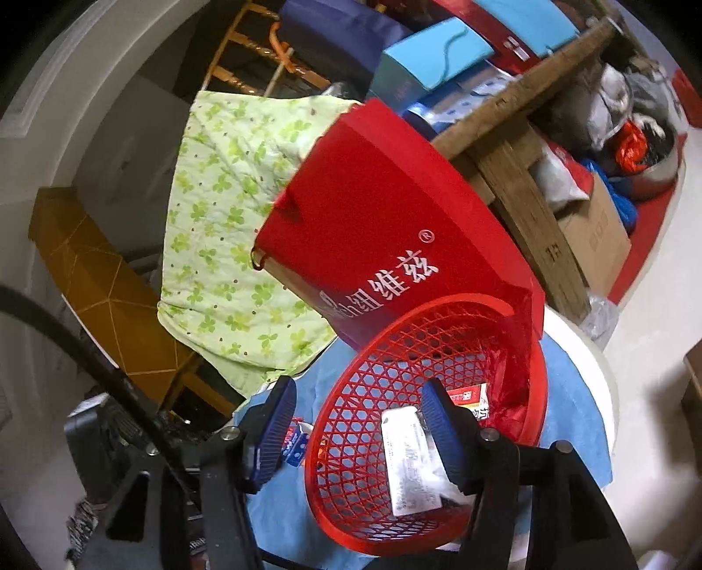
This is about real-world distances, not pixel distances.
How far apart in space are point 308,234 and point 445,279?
15.1 centimetres

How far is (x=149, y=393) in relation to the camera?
1.17m

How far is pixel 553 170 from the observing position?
1.414ft

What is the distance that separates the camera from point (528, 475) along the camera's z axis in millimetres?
60

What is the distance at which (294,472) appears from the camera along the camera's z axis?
0.50 m

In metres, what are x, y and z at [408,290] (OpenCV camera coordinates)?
(0.058, -0.019, 0.293)

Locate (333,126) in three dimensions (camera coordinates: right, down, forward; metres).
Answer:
(-0.019, -0.154, 0.189)

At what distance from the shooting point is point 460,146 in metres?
0.36

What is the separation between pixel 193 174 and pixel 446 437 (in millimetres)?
1509

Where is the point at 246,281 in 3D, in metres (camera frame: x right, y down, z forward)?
(-0.524, -0.127, 1.209)

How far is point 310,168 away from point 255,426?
21.9cm

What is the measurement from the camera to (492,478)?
0.06 m

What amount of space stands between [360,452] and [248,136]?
107.1 centimetres

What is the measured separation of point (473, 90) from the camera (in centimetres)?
35.3

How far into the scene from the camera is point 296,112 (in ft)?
2.05

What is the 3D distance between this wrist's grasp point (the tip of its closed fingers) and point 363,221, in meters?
0.17

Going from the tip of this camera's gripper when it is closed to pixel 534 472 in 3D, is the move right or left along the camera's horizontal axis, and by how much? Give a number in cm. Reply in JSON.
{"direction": "right", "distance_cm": 5.6}

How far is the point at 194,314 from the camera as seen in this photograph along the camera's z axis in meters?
1.25

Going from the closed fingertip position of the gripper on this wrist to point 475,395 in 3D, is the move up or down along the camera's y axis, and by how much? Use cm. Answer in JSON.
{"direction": "down", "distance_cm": 5.5}

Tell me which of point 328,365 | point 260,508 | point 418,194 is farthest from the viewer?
point 328,365

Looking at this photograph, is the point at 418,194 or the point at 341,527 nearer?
the point at 341,527

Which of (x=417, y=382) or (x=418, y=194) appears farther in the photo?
(x=417, y=382)

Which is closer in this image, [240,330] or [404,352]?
[404,352]

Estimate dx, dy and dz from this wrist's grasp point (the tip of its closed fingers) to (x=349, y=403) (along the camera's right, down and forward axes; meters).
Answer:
(-0.009, 0.077, 0.179)

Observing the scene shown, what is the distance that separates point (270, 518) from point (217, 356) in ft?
3.49

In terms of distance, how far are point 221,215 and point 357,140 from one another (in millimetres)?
1179

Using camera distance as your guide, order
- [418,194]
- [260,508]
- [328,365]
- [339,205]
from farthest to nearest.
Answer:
1. [328,365]
2. [260,508]
3. [339,205]
4. [418,194]
